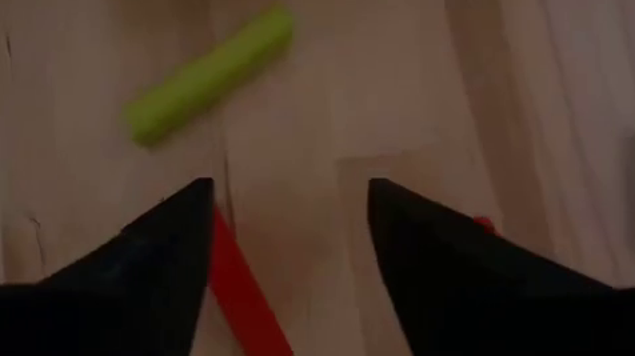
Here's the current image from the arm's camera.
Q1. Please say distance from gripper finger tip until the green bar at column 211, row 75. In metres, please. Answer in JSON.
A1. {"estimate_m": 0.075}

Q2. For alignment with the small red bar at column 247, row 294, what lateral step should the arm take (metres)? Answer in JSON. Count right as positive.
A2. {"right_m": -0.013}

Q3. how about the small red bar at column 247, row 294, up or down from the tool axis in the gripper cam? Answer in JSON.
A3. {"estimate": "down"}

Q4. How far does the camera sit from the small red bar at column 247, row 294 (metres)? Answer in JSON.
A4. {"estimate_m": 0.164}

